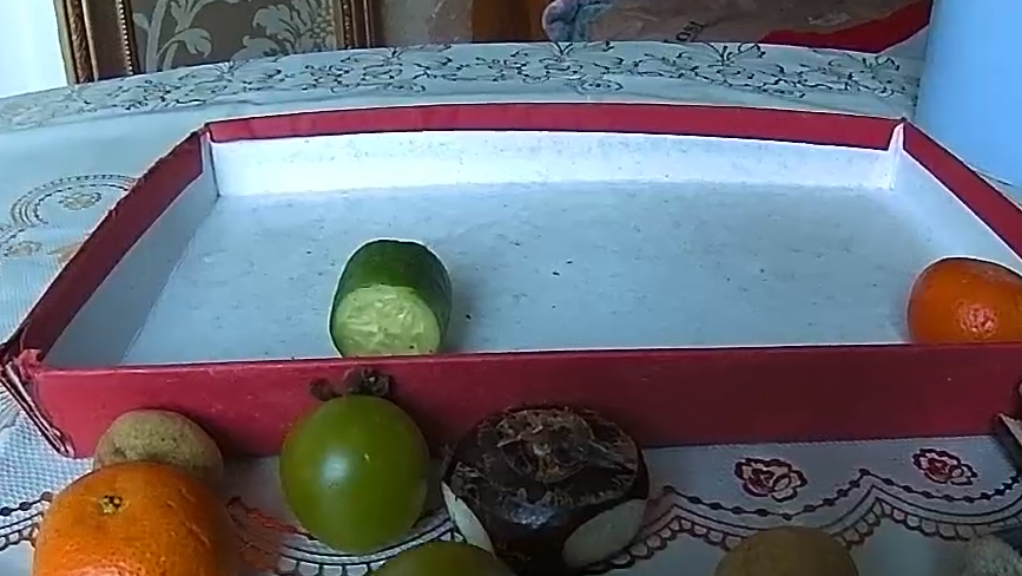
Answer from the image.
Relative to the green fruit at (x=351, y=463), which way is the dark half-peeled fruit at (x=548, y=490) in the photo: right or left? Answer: Right
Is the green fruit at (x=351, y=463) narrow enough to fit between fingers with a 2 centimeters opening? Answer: Nope
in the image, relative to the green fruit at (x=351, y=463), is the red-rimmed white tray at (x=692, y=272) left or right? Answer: Right
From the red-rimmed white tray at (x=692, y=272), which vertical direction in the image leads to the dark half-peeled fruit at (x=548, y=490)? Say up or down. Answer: Down
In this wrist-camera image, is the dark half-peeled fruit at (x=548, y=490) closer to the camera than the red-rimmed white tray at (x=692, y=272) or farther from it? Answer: Closer
